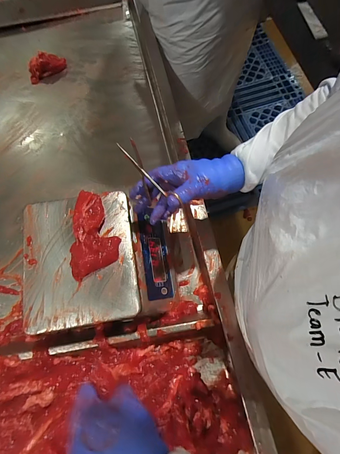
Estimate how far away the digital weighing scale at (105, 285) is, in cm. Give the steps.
Edge pixels: (72, 198), (72, 328)
Physical size: about 25.0 cm
Size in pixels = 328 - 198 = 130 px
Focal length: about 250 px
Depth = focal length * physical size / size in pixels = 250 * 25.0 / 130 = 48.1 cm
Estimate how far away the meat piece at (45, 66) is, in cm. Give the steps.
Edge pixels: (28, 66), (67, 66)
Physical size: about 10.8 cm
Size in pixels = 67 - 28 = 39 px
Depth = focal length * physical size / size in pixels = 250 * 10.8 / 39 = 69.2 cm
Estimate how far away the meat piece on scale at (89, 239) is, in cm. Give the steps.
Edge pixels: (86, 191), (80, 283)
Physical size: about 15.8 cm
Size in pixels = sqrt((86 - 80)^2 + (283 - 191)^2) = 92 px
Depth = focal length * physical size / size in pixels = 250 * 15.8 / 92 = 42.9 cm
